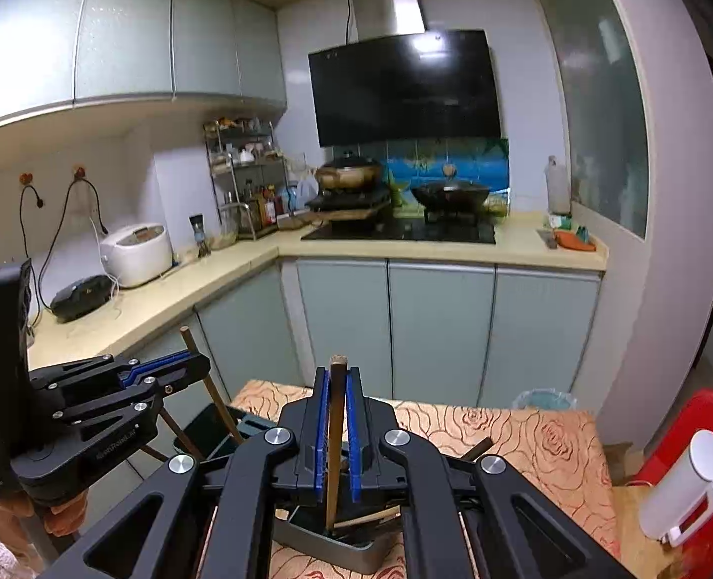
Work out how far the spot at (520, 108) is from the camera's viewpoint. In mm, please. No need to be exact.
1074 mm
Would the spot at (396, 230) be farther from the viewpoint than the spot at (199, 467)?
yes
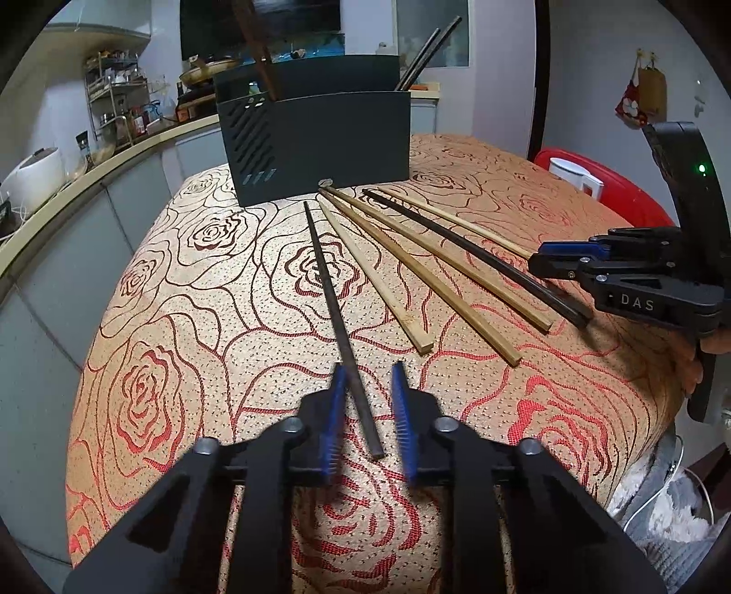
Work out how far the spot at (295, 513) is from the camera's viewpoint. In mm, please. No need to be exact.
85 mm
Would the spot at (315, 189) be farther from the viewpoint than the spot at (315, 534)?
yes
